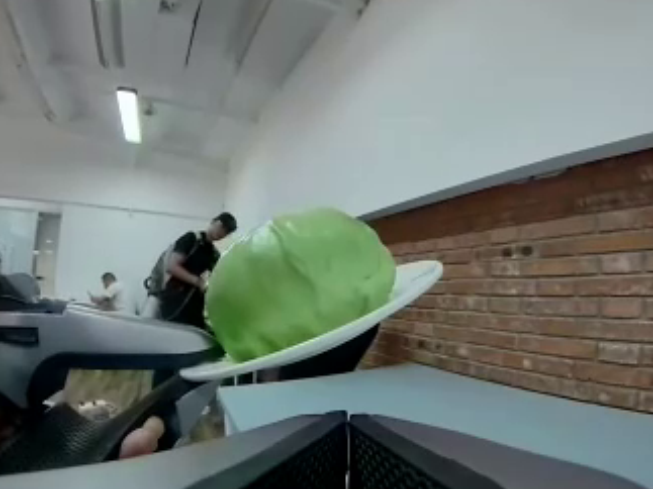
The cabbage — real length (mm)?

88mm

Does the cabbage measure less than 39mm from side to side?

no

